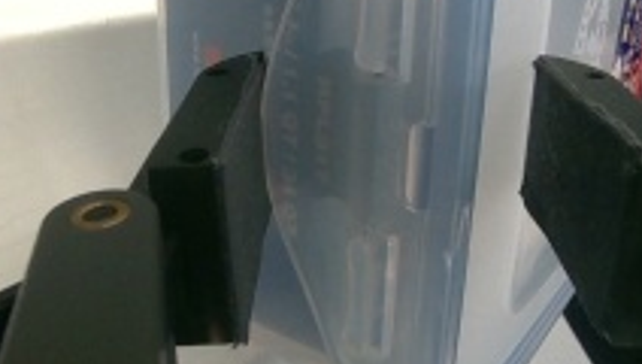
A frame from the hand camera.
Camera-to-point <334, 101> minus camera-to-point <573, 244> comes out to 28 millimetres.
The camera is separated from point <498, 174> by 143 millimetres.
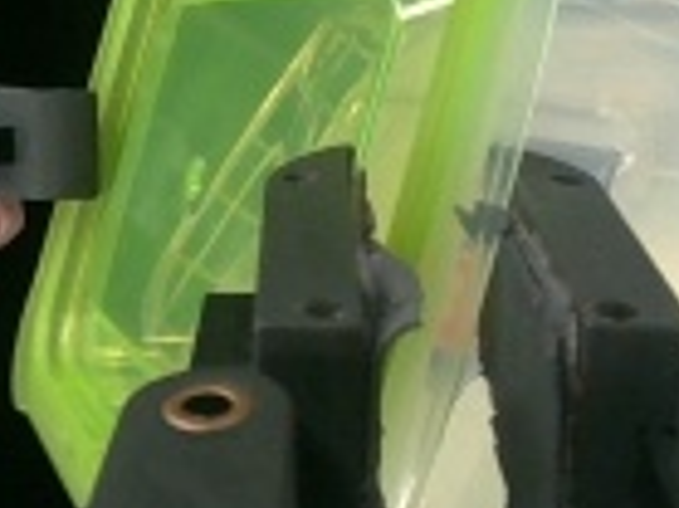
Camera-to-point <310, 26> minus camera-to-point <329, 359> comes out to 117 millimetres.
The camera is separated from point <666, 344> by 75 millimetres.
